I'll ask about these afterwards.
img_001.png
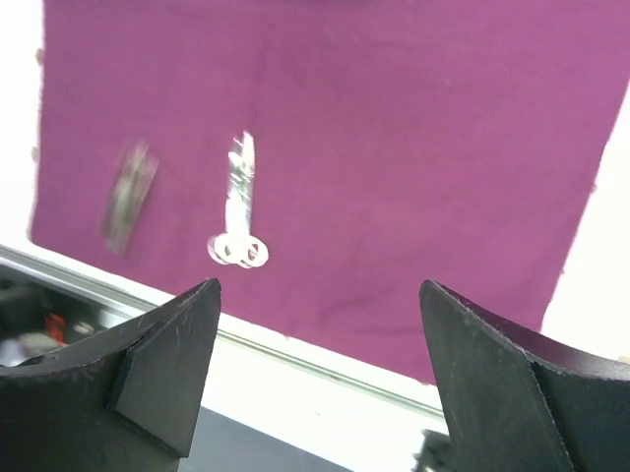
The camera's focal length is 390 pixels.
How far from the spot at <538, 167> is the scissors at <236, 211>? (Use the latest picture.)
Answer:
around 11.3in
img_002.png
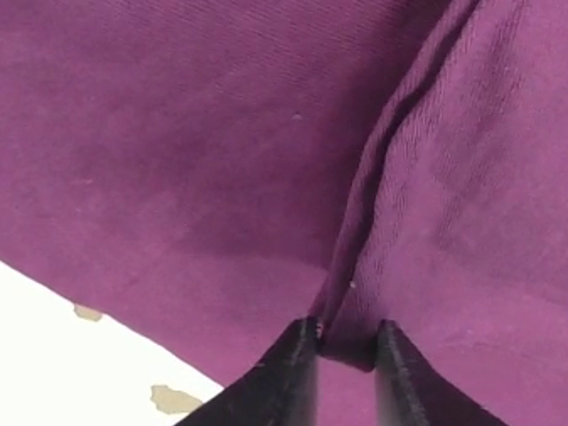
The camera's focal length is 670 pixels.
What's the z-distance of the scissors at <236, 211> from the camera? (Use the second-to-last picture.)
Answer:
around 16.2in
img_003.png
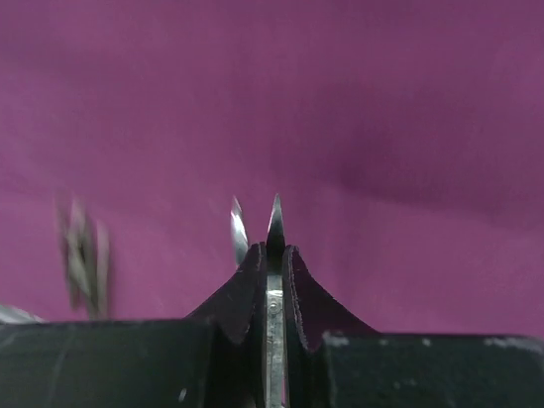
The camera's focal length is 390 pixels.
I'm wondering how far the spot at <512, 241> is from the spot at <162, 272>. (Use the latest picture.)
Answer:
around 8.0in
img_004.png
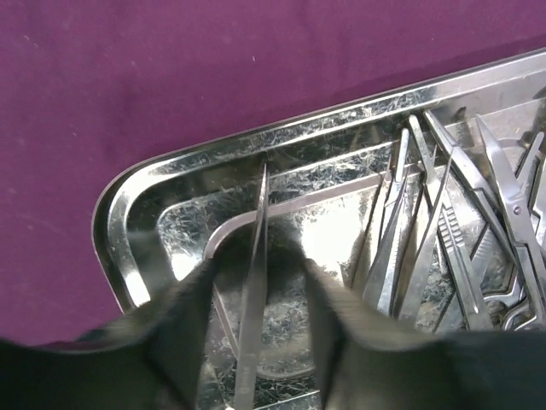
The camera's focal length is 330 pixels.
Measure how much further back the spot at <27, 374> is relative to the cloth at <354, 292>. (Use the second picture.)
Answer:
around 2.2in
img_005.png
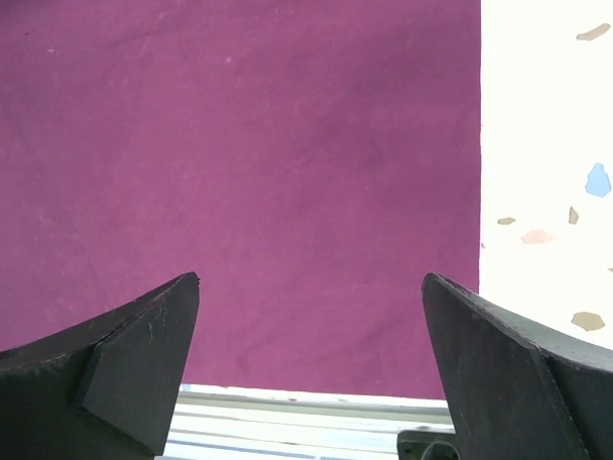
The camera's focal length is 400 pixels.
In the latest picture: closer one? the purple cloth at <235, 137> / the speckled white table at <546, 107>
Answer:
the speckled white table
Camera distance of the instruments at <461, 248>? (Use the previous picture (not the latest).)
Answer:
around 6.4in
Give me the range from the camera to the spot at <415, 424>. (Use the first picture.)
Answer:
around 15.3in
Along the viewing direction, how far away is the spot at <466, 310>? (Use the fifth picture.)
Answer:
around 4.2in
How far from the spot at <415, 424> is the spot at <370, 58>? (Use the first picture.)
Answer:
around 14.0in
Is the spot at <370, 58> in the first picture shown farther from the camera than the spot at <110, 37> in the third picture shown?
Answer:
yep
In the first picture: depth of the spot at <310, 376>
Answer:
around 16.3in
